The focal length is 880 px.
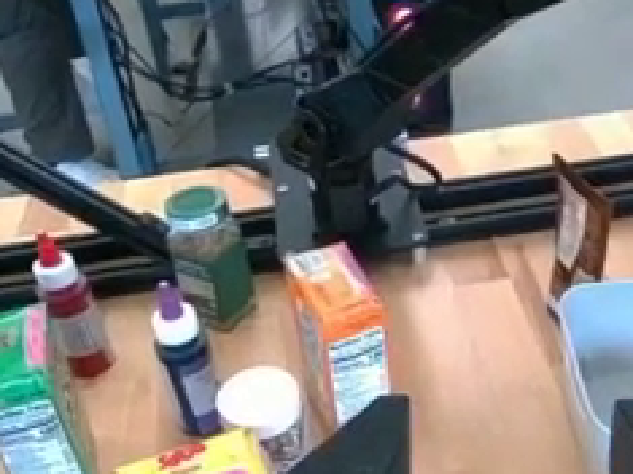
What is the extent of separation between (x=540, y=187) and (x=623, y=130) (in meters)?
0.156

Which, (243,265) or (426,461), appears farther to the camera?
(243,265)

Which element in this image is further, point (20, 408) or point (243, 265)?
point (243, 265)

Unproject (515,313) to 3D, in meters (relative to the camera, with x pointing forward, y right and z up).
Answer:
(0.672, 0.157, -0.060)

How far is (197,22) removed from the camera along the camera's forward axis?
3.042 meters

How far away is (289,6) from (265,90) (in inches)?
24.18

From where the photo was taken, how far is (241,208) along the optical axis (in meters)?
0.843

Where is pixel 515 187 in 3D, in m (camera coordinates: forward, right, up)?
(0.793, 0.185, 0.046)

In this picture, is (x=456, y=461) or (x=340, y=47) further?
(x=340, y=47)

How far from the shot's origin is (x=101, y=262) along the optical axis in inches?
30.95

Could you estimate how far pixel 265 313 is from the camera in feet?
2.342

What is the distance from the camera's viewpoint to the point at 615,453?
9.8 cm

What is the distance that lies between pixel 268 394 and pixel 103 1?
1.647 meters

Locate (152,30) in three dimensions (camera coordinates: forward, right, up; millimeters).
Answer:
(2717, -471, 605)

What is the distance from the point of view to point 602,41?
10.188 feet

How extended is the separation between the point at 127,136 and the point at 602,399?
1.646 m

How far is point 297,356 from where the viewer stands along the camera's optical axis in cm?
66.5

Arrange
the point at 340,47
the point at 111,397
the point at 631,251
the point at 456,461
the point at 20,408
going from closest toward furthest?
the point at 20,408
the point at 456,461
the point at 111,397
the point at 631,251
the point at 340,47

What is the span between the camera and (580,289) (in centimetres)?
55.8

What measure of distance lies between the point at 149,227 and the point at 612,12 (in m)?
3.016

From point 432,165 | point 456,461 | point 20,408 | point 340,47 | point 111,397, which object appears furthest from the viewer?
point 340,47

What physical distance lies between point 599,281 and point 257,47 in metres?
2.345

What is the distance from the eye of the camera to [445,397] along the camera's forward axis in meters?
0.609
